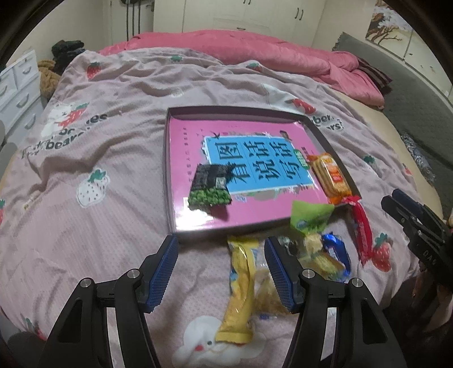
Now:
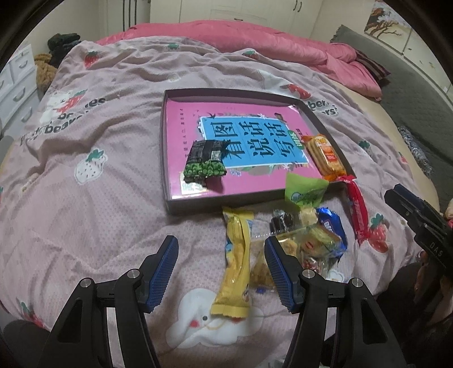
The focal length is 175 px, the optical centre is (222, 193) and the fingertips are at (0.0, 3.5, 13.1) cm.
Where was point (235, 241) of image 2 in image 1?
[240, 271]
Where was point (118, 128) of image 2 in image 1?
[120, 148]
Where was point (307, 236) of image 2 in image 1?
[311, 264]
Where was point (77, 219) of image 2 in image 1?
[81, 243]
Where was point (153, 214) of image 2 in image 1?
[157, 242]
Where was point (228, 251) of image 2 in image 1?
[233, 281]
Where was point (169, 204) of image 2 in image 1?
[173, 235]
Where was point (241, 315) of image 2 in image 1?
[244, 341]
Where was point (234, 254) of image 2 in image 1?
[239, 284]
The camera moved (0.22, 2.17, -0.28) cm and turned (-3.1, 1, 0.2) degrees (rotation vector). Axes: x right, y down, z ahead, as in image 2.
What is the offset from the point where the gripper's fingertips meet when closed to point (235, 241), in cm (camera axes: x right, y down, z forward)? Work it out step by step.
Match in image 1: (240, 271)
Lens distortion: too large to triangulate
Estimated depth ≈ 16.7 cm
Right of the camera = (x − centre x) × depth / focal length = (235 − 222) × 16.7 / 175 = 1.2 cm
Down from the camera = (y − centre y) × depth / focal length = (241 − 193) × 16.7 / 175 = 4.6 cm
Offset = (right, down, depth) − fingertips = (1.2, 4.6, 16.7) − (0.0, 3.5, 13.1) = (1.2, 1.1, 3.6) cm
Would the fingertips close on that exact spot? no
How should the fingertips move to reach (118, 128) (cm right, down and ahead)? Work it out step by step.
Match in image 1: (120, 148)
Lens distortion: too large to triangulate
Estimated depth ≈ 22.8 cm
Right of the camera ≈ -16.5 cm
Down from the camera ≈ -10.4 cm
Offset = (right, down, depth) − fingertips = (-16.5, -10.4, 22.8) − (0.0, 3.5, 13.1) = (-16.5, -13.9, 9.7) cm
Would the fingertips close on that exact spot? no
